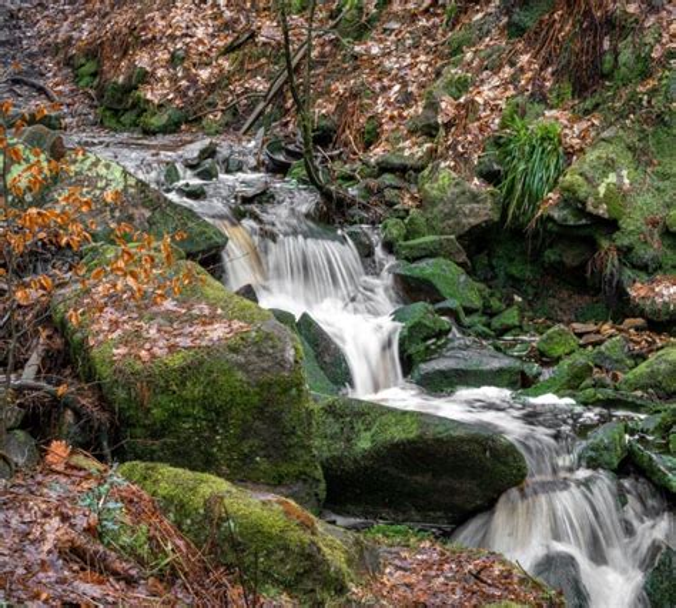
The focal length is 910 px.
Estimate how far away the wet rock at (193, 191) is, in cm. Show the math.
Endpoints: (177, 190), (206, 193)
Physical span ≈ 34.8 cm
Span in pixels = √((206 - 177)² + (193 - 190)²) = 29 px
Depth = focal length × physical span / span in pixels = 910 × 34.8 / 29 = 1092.0 cm
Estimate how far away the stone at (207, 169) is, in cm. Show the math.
Endpoints: (194, 172), (218, 172)
Physical span ≈ 30.2 cm
Span in pixels = 218 - 194 = 24 px
Depth = focal length × physical span / span in pixels = 910 × 30.2 / 24 = 1145.1 cm
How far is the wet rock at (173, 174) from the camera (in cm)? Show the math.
Endpoints: (172, 161), (172, 186)
Physical span ≈ 30.2 cm
Span in pixels = 186 - 161 = 25 px
Depth = focal length × physical span / span in pixels = 910 × 30.2 / 25 = 1099.3 cm
